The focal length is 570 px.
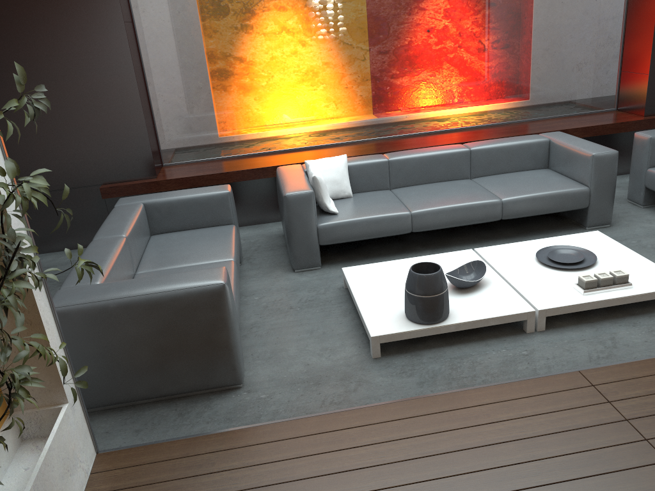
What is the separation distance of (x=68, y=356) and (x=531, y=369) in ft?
7.68

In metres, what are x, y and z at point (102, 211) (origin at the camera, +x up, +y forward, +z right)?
(0.33, 5.43, -2.16)

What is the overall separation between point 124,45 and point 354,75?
2200 millimetres

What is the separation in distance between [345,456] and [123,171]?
3756 mm

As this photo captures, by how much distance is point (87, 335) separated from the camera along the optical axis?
2.89 m

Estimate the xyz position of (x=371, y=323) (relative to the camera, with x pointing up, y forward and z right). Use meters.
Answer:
(-0.47, 3.40, 0.27)

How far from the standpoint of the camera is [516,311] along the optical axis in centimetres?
338

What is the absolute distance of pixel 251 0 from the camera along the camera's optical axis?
538 cm

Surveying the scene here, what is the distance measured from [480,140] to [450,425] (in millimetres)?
3584

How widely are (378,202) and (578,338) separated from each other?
1.99 meters

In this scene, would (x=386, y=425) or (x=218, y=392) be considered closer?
(x=386, y=425)

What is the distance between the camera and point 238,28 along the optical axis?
5.45 metres

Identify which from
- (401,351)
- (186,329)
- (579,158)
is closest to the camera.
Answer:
(186,329)

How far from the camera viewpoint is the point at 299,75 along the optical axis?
569 cm

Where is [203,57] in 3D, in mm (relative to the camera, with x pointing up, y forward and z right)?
(1821, 5501, -1200)

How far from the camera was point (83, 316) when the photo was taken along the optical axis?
2857 millimetres

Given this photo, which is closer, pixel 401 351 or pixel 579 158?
pixel 401 351

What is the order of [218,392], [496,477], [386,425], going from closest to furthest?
[496,477] → [386,425] → [218,392]

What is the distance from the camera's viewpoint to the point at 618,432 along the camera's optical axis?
101 inches

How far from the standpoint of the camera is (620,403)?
2749mm

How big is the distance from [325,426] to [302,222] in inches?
75.2

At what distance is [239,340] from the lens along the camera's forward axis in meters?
3.12
